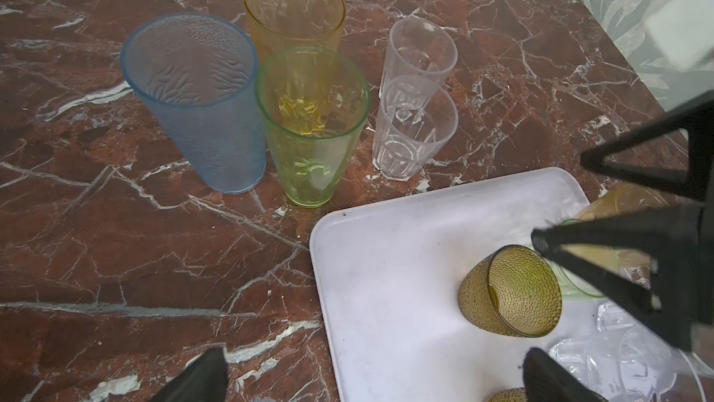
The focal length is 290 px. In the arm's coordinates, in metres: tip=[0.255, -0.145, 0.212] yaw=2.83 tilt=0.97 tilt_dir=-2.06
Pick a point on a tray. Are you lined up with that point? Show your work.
Tray: at (419, 366)
Spot straight below the gripper: (324, 363)
Gap right in the image ≈ 0.092 m
Gap up in the image ≈ -0.004 m
Image right, in the arm's axes = (cos(yaw), sin(yaw)) = (cos(2.83), sin(2.83)) = (-0.952, 0.307)
Image up, in the arm's axes = (-sin(yaw), cos(yaw)) = (-0.307, -0.952)
Move = gap right * image right + gap up * image up = 0.092 * (-0.952, 0.307) + (-0.004) * (-0.307, -0.952) = (-0.086, 0.032) m
Target = tip + move = (0.255, -0.145) + (-0.086, 0.032) = (0.169, -0.113) m
Length of the move = sqrt((-0.086)^2 + 0.032^2) = 0.092 m
Lined up (within 0.02 m)? 0.092 >= 0.02, so no
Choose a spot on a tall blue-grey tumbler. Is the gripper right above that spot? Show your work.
Tall blue-grey tumbler: at (188, 58)
Spot straight below the gripper: (324, 363)
Gap right in the image ≈ -0.133 m
Gap up in the image ≈ 0.205 m
Image right, in the arm's axes = (cos(yaw), sin(yaw)) = (cos(2.83), sin(2.83)) = (-0.952, 0.307)
Image up, in the arm's axes = (-sin(yaw), cos(yaw)) = (-0.307, -0.952)
Move = gap right * image right + gap up * image up = -0.133 * (-0.952, 0.307) + 0.205 * (-0.307, -0.952) = (0.064, -0.236) m
Target = tip + move = (0.255, -0.145) + (0.064, -0.236) = (0.319, -0.381) m
Length of the move = sqrt(0.064^2 + (-0.236)^2) = 0.245 m
Lined up (within 0.02 m)? 0.245 >= 0.02, so no
